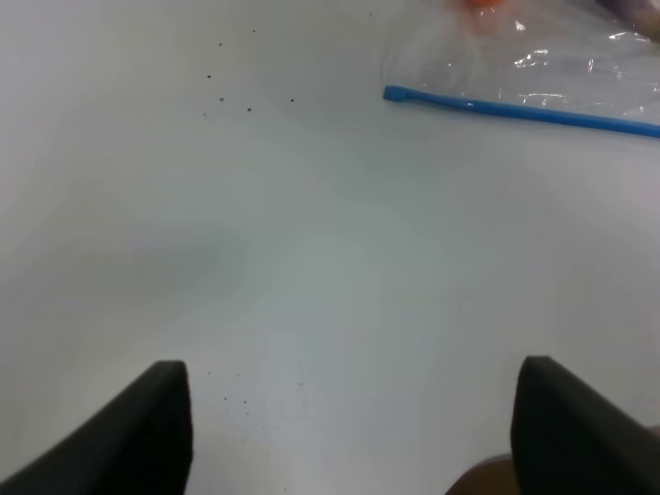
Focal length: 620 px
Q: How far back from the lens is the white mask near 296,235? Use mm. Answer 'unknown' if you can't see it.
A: unknown
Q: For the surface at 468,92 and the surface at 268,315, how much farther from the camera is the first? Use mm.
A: about 107 mm
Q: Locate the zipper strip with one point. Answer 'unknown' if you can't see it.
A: 515,108
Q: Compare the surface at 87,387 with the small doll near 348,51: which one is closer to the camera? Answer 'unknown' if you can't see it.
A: unknown
